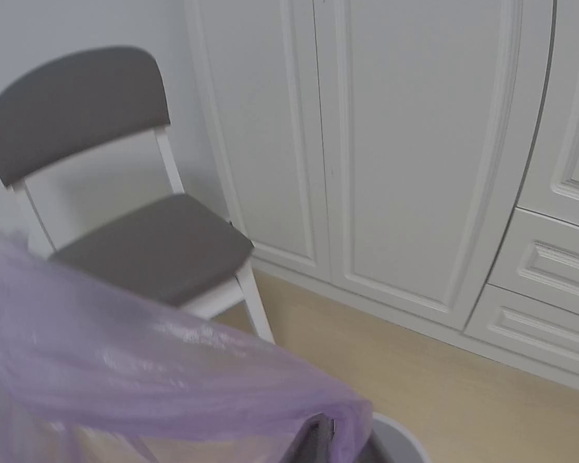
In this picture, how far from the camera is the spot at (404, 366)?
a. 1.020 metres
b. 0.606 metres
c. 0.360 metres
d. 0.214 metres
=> b
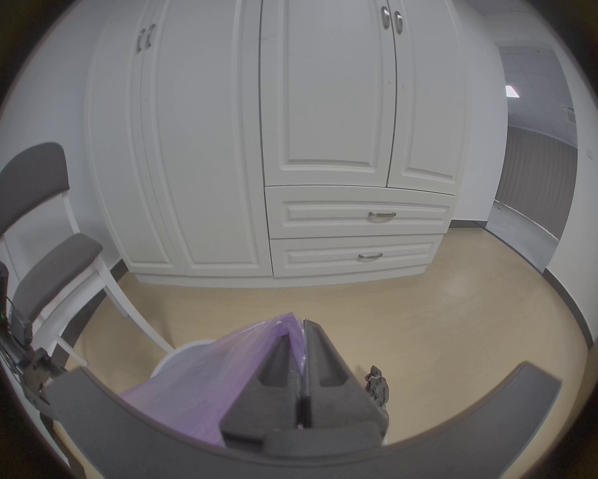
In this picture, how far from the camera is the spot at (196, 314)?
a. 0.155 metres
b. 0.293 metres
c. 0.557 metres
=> c
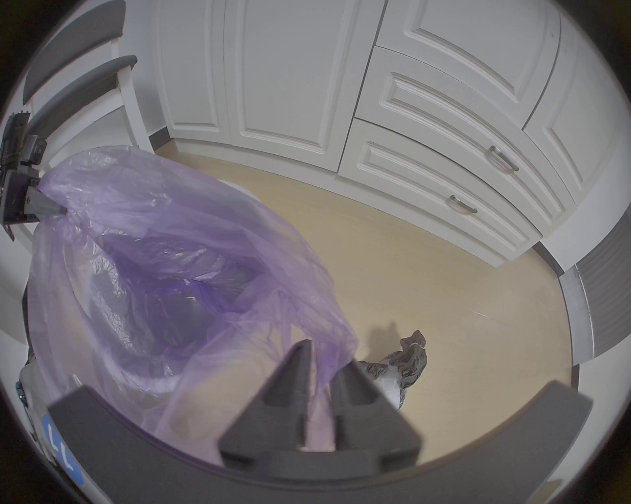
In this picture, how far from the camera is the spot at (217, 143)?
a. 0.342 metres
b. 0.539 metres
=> b
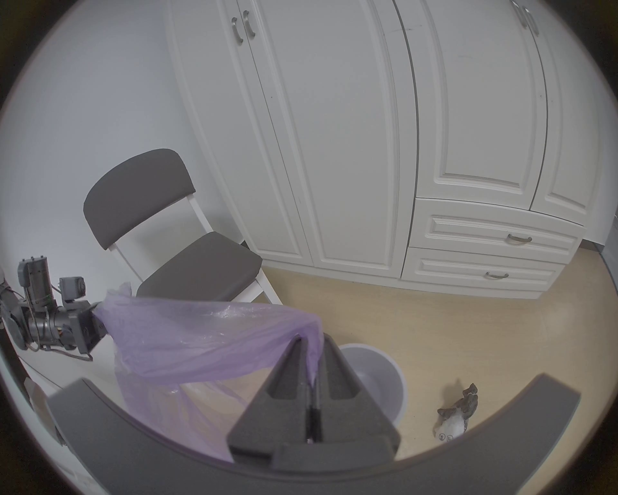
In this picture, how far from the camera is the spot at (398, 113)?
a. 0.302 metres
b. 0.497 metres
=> a
